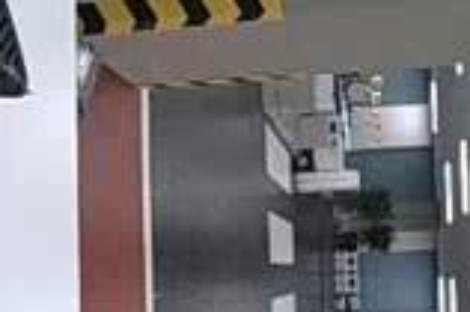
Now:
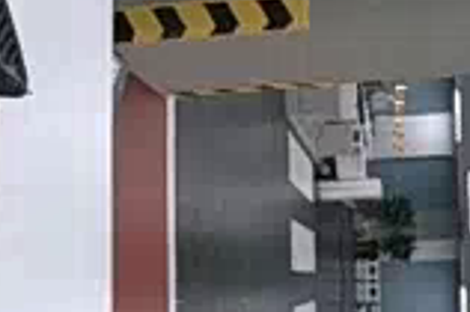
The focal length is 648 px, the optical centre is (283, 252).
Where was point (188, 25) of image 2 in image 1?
[160, 16]
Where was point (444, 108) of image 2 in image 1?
[421, 99]
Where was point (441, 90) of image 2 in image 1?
[417, 81]
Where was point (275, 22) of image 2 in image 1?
[246, 13]
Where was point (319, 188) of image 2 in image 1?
[297, 180]
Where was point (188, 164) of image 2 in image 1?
[164, 157]
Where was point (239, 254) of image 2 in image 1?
[216, 246]
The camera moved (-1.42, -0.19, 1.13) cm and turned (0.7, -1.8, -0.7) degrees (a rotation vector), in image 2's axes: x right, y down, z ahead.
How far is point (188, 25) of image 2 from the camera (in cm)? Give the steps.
Same point in image 1: (160, 16)
Lens distortion: small
Without the rotation = (160, 16) rotated by (-0.7, 1.8, 0.7) degrees = (184, 25)
Parallax in x = 184 - 188 = -4 px, too small to triangulate
Depth by eye ≈ 226.0 cm
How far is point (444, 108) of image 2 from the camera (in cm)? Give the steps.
Same point in image 1: (421, 99)
Lens distortion: small
Without the rotation = (421, 99) rotated by (-0.7, 1.8, 0.7) degrees = (444, 108)
Parallax in x = 444 - 444 = 0 px, too small to triangulate
Depth by eye ≈ 1100.8 cm
